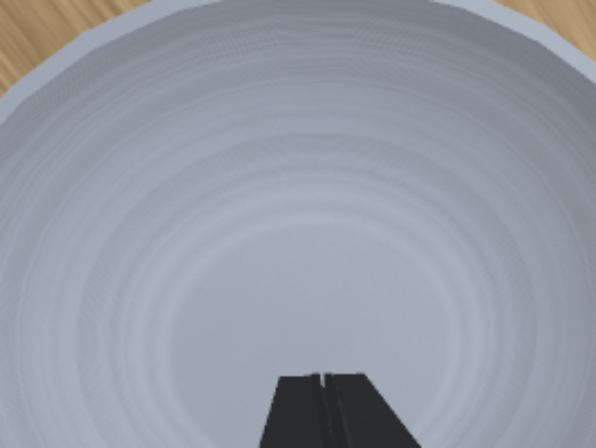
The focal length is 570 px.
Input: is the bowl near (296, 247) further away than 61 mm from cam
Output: yes
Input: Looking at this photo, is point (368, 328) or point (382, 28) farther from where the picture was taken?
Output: point (368, 328)
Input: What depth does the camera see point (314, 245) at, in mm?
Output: 128 mm
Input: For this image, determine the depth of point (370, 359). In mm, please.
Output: 136 mm
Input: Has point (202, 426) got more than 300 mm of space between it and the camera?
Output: no
